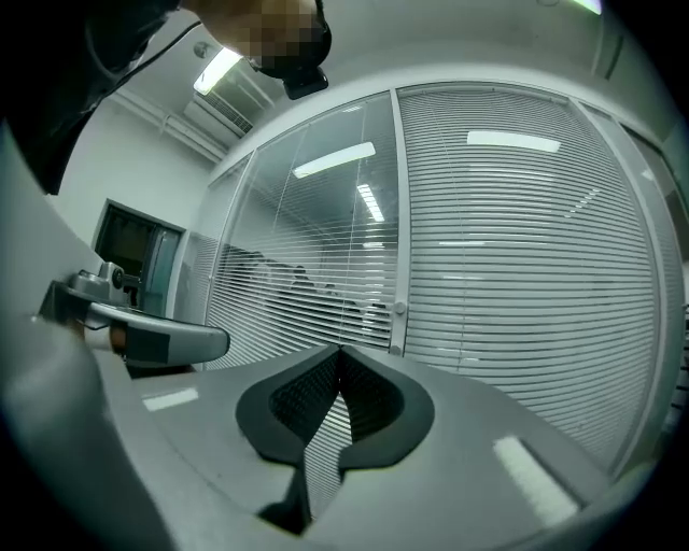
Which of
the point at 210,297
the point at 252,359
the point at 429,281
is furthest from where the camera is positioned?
the point at 210,297

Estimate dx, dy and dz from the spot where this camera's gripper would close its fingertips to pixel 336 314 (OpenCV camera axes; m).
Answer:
(-0.019, 0.086, 0.410)

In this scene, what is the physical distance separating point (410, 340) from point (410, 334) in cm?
1.8

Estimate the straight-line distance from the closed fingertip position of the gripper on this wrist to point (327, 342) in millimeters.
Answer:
434

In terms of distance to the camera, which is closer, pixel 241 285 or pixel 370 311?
pixel 370 311

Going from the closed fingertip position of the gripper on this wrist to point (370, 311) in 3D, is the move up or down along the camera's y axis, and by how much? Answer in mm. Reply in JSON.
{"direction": "down", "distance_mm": 64}

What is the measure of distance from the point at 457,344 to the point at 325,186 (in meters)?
0.742

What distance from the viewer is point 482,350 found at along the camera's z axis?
318mm

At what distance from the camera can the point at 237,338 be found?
691 millimetres

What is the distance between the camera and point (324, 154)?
72.5cm

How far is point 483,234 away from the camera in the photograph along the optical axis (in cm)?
37.6

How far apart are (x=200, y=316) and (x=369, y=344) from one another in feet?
3.843

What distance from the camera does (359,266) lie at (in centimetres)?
51.8

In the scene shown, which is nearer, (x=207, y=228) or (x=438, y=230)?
(x=438, y=230)

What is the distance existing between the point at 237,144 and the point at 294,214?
6.907ft

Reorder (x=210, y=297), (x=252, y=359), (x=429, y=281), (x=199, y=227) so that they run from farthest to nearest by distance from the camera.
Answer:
1. (x=199, y=227)
2. (x=210, y=297)
3. (x=252, y=359)
4. (x=429, y=281)

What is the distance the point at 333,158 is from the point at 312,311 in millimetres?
698

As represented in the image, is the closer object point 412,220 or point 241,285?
point 412,220

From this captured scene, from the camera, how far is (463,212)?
1.355ft

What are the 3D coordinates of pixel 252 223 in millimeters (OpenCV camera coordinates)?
(-528, -280, 841)

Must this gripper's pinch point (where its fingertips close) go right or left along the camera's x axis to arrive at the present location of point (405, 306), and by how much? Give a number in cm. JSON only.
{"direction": "right", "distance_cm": 16.5}

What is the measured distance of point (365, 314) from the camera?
47.3 centimetres

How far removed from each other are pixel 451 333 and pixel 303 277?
1.692 feet

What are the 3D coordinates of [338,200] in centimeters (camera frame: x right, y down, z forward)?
(-2.4, -28.3, 61.3)

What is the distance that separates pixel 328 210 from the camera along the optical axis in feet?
2.038

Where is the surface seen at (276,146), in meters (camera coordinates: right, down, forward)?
(-0.515, -0.943, 0.995)

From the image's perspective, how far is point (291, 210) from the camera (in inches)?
28.21
